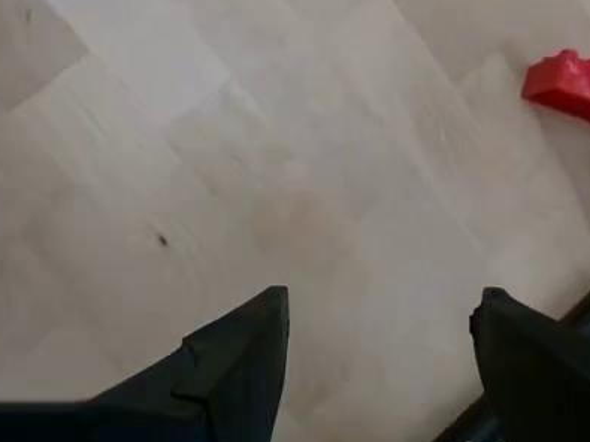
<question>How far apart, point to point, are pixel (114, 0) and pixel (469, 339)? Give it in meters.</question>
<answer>Roughly 0.26 meters.</answer>
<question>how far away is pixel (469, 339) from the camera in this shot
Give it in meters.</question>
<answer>0.28 meters from the camera.</answer>
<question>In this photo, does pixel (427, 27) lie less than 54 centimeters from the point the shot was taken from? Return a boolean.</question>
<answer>True</answer>
